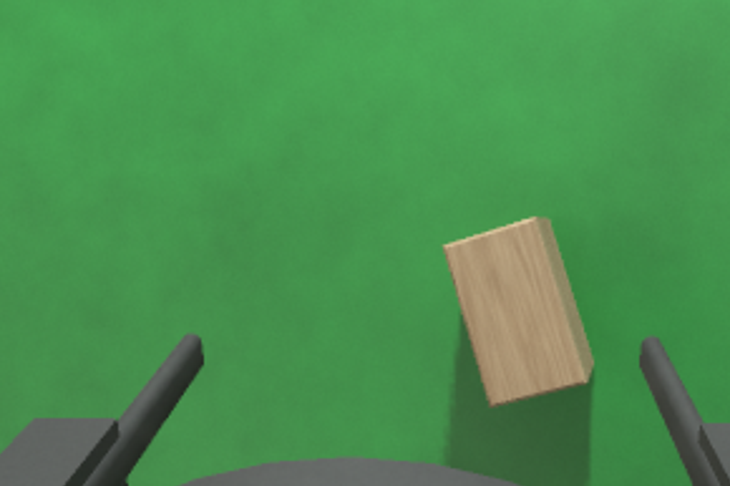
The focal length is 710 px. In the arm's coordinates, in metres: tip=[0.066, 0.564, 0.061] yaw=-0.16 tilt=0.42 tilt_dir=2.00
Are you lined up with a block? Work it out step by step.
Block: at (519, 310)
Going straight down, the gripper lands at: (492, 312)
Offset right in the image ≈ 0.009 m
Offset up in the image ≈ 0.000 m
Image right, in the arm's axes = (cos(yaw), sin(yaw)) = (cos(-0.16), sin(-0.16)) = (0.987, -0.159)
Image up, in the arm's axes = (-sin(yaw), cos(yaw)) = (0.159, 0.987)
Move = offset right × image right + offset up × image up = 0.009 × (0.987, -0.159) + 0.000 × (0.159, 0.987) = (0.009, -0.001) m
Goal = tip + move = (0.066, 0.564) + (0.009, -0.001) = (0.075, 0.563) m
Distance to move = √(0.009² + (-0.001)²) = 0.009 m
Lined up (within 0.02 m)? 0.009 < 0.02, so yes
